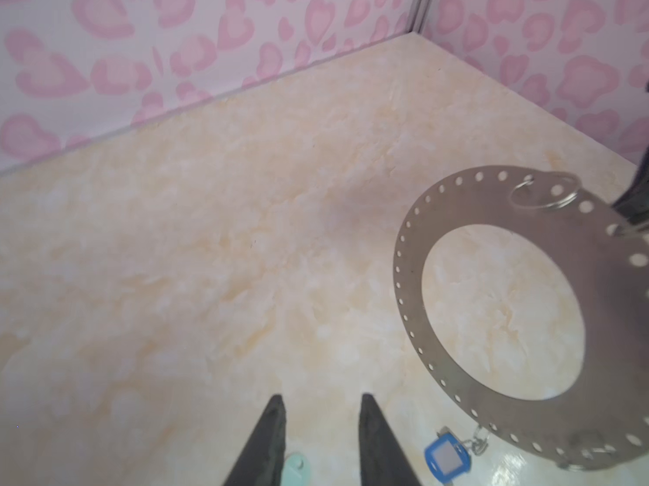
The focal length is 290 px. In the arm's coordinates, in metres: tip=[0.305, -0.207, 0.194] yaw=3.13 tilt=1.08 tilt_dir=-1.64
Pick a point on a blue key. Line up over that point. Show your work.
Blue key: pixel (447, 457)
Going straight down, the gripper lands at: (299, 442)
Offset right in the image ≈ 0.128 m
Offset up in the image ≈ -0.011 m
Image right, in the arm's axes = (cos(yaw), sin(yaw)) = (cos(3.13), sin(3.13)) = (-1.000, 0.012)
Image up, in the arm's axes = (-sin(yaw), cos(yaw)) = (-0.012, -1.000)
Move = offset right × image right + offset up × image up = 0.128 × (-1.000, 0.012) + (-0.011) × (-0.012, -1.000) = (-0.128, 0.013) m
Target = tip + move = (0.305, -0.207) + (-0.128, 0.013) = (0.177, -0.194) m
Distance to move = √((-0.128)² + 0.013²) = 0.129 m
Lined up before the move (within 0.02 m)? 0.129 ≥ 0.02, so no
